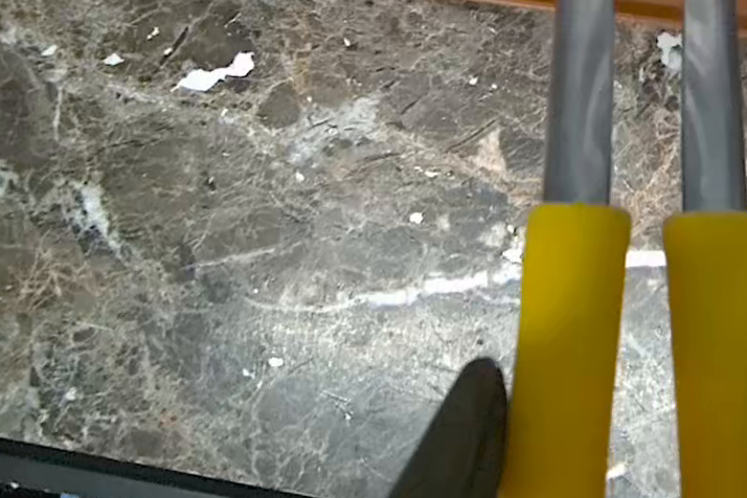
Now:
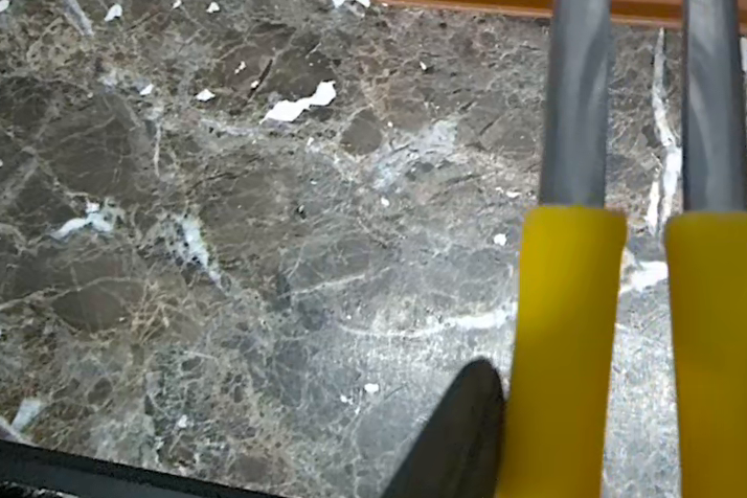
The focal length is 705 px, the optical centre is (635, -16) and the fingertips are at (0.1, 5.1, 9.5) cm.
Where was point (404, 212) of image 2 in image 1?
[319, 188]
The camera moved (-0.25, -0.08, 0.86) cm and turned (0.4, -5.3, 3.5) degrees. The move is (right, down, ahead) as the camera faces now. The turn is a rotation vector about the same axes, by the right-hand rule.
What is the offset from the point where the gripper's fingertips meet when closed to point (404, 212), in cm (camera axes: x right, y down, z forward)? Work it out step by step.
Match in image 1: (319, 188)
Lens distortion: small, but non-square pixels can throw off triangulation
Depth ≈ 27.4 cm
Right of the camera ≈ -9.0 cm
Down from the camera ≈ 8.3 cm
Offset = (right, down, depth) - fingertips = (-9.0, 8.3, 27.4) - (0.1, 5.1, 9.5) = (-9.1, 3.2, 17.9) cm
Between the fingers? no
